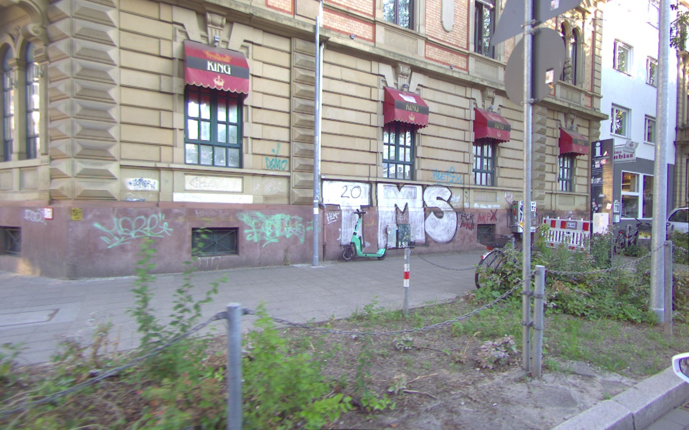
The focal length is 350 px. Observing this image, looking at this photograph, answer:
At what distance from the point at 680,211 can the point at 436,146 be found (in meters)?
11.7

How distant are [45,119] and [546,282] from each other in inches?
335

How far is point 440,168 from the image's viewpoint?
10.5 meters

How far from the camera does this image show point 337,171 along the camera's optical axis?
8678mm

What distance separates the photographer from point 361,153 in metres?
9.06

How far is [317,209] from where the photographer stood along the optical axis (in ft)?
26.8

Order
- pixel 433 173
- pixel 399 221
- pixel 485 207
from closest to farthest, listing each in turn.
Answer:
pixel 399 221 < pixel 433 173 < pixel 485 207

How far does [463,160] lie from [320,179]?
16.4 feet

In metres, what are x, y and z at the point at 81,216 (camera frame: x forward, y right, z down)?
(5.96, -4.48, -0.01)

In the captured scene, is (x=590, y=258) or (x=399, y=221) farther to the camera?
(x=399, y=221)

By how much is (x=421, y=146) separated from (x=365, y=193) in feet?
7.46

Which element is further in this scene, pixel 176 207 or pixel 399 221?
pixel 399 221

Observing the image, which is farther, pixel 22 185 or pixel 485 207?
pixel 485 207

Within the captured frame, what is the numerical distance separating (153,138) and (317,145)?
3.41m

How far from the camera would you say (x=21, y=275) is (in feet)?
20.2

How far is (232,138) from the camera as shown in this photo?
7.48m

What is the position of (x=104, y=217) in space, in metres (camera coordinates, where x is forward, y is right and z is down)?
(6.14, -4.21, 0.00)

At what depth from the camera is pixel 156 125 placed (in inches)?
262

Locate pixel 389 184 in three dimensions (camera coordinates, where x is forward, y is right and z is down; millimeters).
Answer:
(9510, 1132, -861)

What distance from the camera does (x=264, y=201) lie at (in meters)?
7.73

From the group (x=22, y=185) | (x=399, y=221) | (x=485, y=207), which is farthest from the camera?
(x=485, y=207)

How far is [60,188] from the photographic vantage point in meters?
5.90

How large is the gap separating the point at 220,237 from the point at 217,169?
4.41 feet
